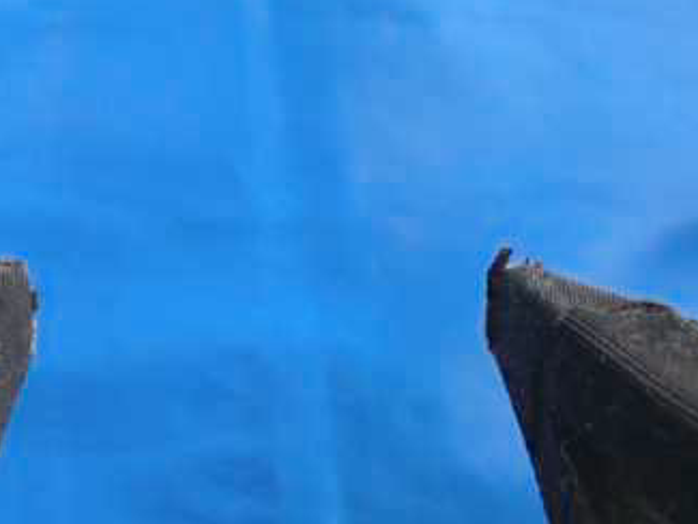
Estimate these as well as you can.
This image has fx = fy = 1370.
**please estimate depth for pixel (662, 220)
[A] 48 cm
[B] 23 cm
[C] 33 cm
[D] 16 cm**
A

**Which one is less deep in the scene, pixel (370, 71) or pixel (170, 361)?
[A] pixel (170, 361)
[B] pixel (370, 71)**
A

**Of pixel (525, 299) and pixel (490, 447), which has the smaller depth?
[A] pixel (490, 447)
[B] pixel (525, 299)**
B

